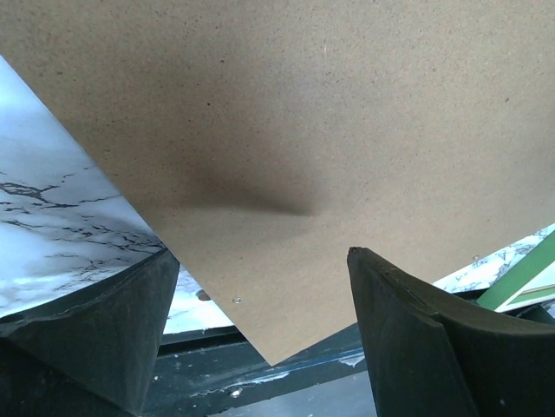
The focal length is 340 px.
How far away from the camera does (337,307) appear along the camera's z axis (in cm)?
24.0

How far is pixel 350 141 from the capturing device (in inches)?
5.51

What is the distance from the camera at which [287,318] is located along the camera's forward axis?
222mm

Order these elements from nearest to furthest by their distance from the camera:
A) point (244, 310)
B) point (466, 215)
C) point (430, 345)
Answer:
point (430, 345) → point (244, 310) → point (466, 215)

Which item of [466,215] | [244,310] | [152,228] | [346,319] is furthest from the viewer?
[346,319]

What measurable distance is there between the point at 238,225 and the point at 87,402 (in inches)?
3.37

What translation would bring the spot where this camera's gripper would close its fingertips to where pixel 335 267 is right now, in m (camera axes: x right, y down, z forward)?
(0.039, 0.013, 0.052)

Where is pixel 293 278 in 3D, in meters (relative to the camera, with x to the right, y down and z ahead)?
(0.008, 0.037, 0.193)

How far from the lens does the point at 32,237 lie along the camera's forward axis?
0.119 m

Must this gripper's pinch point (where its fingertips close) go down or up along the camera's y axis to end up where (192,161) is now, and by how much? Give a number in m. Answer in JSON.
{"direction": "up", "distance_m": 0.037}

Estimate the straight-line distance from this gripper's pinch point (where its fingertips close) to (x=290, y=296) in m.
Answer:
0.065

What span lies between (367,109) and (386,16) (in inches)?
1.28

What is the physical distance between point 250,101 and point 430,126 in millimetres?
87

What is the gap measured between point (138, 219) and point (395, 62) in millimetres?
112

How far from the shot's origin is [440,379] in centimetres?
6.8

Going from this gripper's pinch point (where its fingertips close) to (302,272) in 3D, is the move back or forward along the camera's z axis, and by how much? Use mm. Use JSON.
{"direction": "forward", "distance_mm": 43}

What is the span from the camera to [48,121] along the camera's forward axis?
9.5 cm

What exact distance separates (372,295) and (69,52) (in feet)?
0.366

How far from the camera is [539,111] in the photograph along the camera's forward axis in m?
0.175

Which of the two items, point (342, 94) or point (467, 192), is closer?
point (342, 94)

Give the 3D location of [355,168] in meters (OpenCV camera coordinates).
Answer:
(0.034, -0.020, 0.151)

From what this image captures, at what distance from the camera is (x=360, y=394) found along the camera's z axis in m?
0.494

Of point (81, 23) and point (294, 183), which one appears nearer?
point (81, 23)

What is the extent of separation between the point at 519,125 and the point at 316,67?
131 millimetres

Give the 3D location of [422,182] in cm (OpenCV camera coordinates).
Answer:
(7.5, -1.6, 17.9)

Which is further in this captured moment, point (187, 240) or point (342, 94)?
point (187, 240)

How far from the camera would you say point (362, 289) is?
12.3 centimetres
